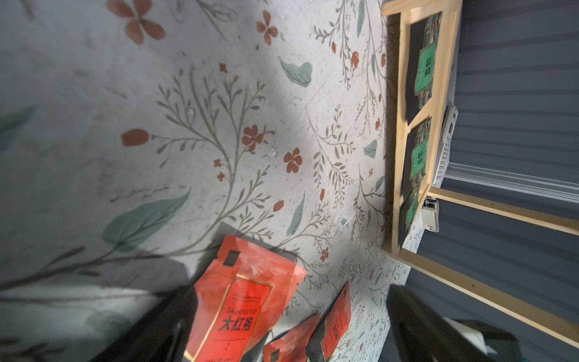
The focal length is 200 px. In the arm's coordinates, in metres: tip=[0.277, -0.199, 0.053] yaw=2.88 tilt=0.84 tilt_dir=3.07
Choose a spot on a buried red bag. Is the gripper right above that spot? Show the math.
Buried red bag: pixel (246, 288)
Where the gripper would land: (245, 260)
Gap right in the image ≈ -0.002 m
Gap up in the image ≈ -0.017 m
Image right, in the arm's axes = (cos(yaw), sin(yaw)) = (cos(2.88), sin(2.88)) = (-0.966, 0.259)
Image up, in the arm's axes = (-sin(yaw), cos(yaw)) = (-0.259, -0.966)
Move = gap right · image right + gap up · image up = -0.002 · (-0.966, 0.259) + (-0.017) · (-0.259, -0.966) = (0.006, 0.016) m
Goal = tip + move = (0.277, -0.199) + (0.006, 0.016) = (0.283, -0.183) m
Length of the move = √(0.006² + 0.016²) = 0.017 m
Lined up (within 0.02 m)? 0.017 < 0.02, so yes
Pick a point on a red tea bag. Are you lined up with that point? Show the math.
Red tea bag: pixel (286, 350)
Where the gripper would land: (245, 260)
Gap right in the image ≈ 0.034 m
Gap up in the image ≈ -0.109 m
Image right, in the arm's axes = (cos(yaw), sin(yaw)) = (cos(2.88), sin(2.88)) = (-0.966, 0.259)
Image up, in the arm's axes = (-sin(yaw), cos(yaw)) = (-0.259, -0.966)
Move = gap right · image right + gap up · image up = 0.034 · (-0.966, 0.259) + (-0.109) · (-0.259, -0.966) = (-0.005, 0.114) m
Goal = tip + move = (0.277, -0.199) + (-0.005, 0.114) = (0.272, -0.085) m
Length of the move = √((-0.005)² + 0.114²) = 0.114 m
Lined up (within 0.02 m)? 0.114 ≥ 0.02, so no
